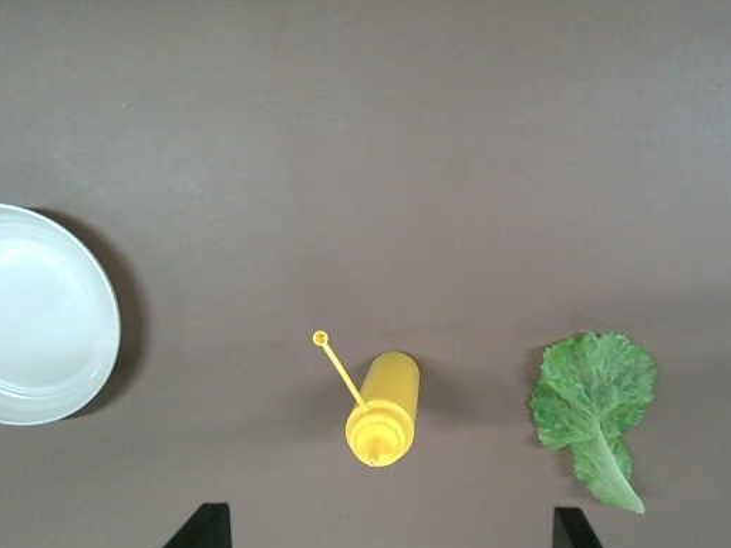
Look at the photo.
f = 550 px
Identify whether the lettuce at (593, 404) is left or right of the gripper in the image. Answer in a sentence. To reach the lettuce at (593, 404), the hand has to go right.
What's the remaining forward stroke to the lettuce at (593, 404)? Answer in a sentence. The approach depth from the fingertips to the lettuce at (593, 404) is about 32.6 centimeters.
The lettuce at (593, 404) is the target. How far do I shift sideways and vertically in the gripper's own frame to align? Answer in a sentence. To center the lettuce at (593, 404) on the tool axis, the gripper moves 15.9 centimeters to the right and 5.5 centimeters down.
